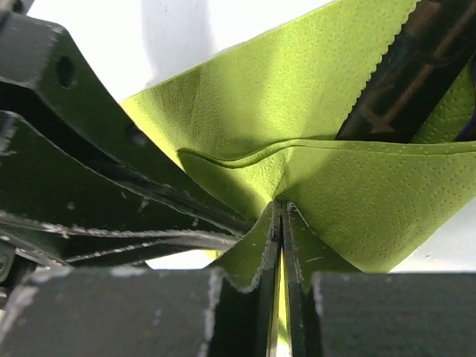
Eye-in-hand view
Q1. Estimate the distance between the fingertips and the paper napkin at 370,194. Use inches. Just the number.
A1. 1.7

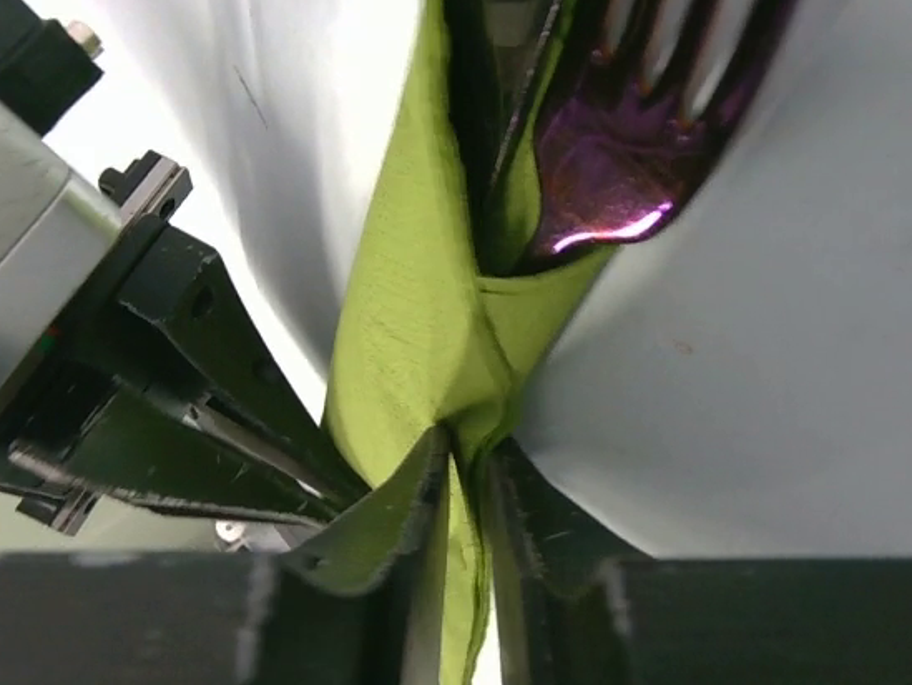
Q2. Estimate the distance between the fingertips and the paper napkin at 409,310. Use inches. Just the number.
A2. 1.4

